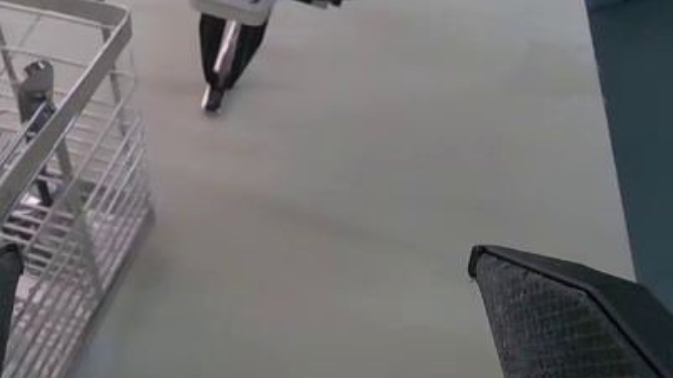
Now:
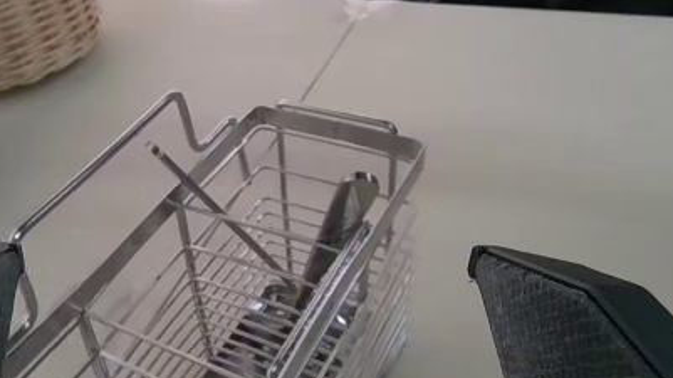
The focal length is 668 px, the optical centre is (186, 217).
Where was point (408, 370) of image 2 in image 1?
[161, 243]
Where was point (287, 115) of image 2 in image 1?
out of view
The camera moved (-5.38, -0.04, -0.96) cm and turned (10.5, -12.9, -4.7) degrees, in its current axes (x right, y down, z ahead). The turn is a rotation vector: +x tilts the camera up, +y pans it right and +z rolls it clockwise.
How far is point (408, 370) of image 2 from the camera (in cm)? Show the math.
Same point in image 1: (161, 243)
Lens distortion: small
Without the rotation = (161, 243) rotated by (-10.5, 12.9, 4.7) degrees = (307, 374)
Shift in x = 307 - 408 = -101 px
Pixels from centre = 307 - 186 = 121 px
Depth = (focal length * move right - pixels from centre * move ahead) / shift = (668 * (-5.38) - 121 * (-0.96)) / (-101) = (-3593.84 - (-116.16)) / (-101) = -3477.68 / (-101) = 34.4 cm
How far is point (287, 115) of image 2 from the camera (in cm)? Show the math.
Same point in image 1: out of view, so can't triangulate
Depth by eye: about 29.1 cm
